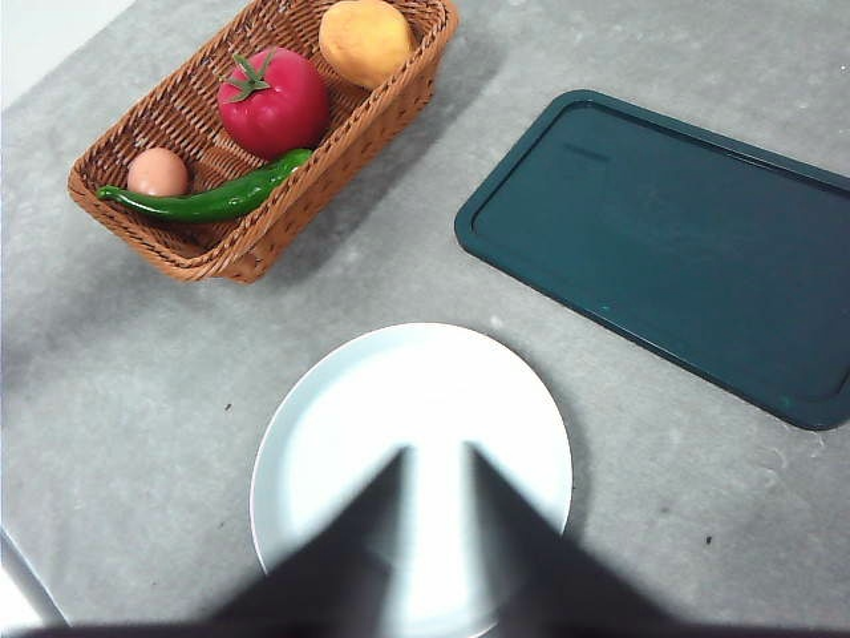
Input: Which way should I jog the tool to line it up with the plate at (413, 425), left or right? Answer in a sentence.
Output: To reach the plate at (413, 425), the hand has to go left.
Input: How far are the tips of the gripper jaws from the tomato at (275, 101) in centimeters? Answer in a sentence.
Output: The tomato at (275, 101) is located 38.2 cm from the end effector's fingertips.
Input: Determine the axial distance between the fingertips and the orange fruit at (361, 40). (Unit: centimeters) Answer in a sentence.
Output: The approach-axis offset between the TCP and the orange fruit at (361, 40) is 39.5 cm.
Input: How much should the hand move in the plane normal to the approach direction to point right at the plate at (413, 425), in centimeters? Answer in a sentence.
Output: The in-plane displacement from the gripper axis to the plate at (413, 425) amounts to 1.4 cm left and 12.1 cm down.
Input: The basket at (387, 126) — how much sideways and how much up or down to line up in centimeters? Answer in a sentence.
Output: In the wrist camera view, aligning the jaws with the basket at (387, 126) takes a move of 3.8 cm left and 4.1 cm up.
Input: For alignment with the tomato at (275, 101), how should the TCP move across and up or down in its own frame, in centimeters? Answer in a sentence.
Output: Aligning the claw with the tomato at (275, 101) in the gripper frame takes 11.6 cm left and 6.0 cm up.
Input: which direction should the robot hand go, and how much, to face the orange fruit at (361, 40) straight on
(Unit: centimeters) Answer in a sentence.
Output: Centering the claw on the orange fruit at (361, 40) means moving it 5.6 cm left and 10.3 cm up.
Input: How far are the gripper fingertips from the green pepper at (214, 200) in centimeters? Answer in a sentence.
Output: The green pepper at (214, 200) lies roughly 38.7 cm from the fingertips.
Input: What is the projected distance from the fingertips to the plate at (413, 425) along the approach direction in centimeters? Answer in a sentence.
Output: In the pointing direction, the distance still to close between the jaws and the plate at (413, 425) is 21.0 cm.
